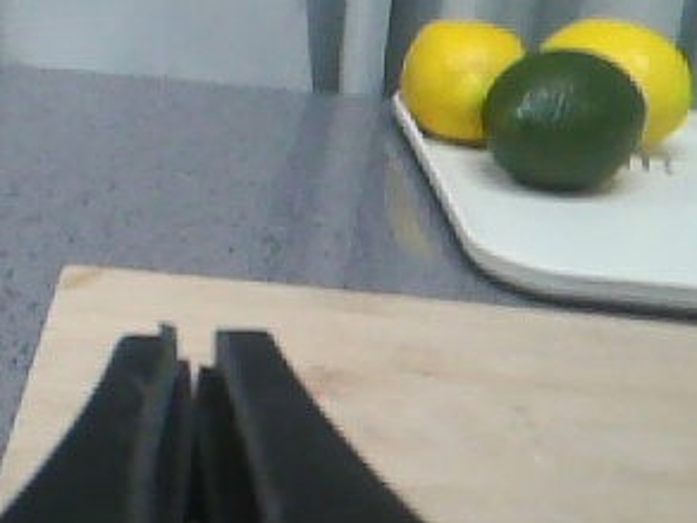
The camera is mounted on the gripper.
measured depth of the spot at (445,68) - 0.610 metres
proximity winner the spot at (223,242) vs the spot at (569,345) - The spot at (569,345)
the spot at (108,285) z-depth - 0.370 metres
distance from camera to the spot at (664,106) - 0.624 metres
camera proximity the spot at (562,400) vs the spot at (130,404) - The spot at (130,404)
